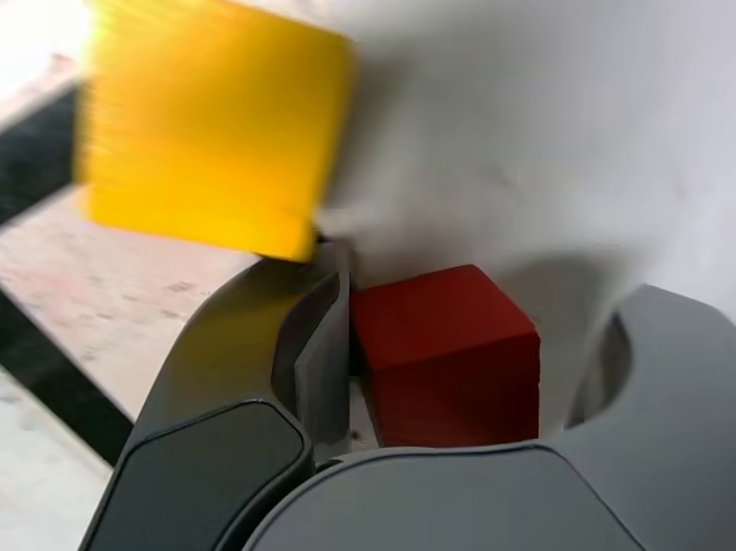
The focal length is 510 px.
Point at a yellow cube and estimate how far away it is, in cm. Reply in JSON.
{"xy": [216, 107], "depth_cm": 9.2}
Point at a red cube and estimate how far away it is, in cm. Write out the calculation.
Position in the image: (451, 346)
Opposite edges: (370, 377), (538, 344)
Apparent span = √((538 − 370)² + (377 − 344)²) = 171 px
Real span ≈ 3.8 cm
Distance from the camera = focal length × real span ÷ apparent span = 510 × 3.8 ÷ 171 = 11.3 cm
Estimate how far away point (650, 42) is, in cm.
12.4
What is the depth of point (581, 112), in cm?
13.0
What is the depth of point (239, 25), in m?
0.087
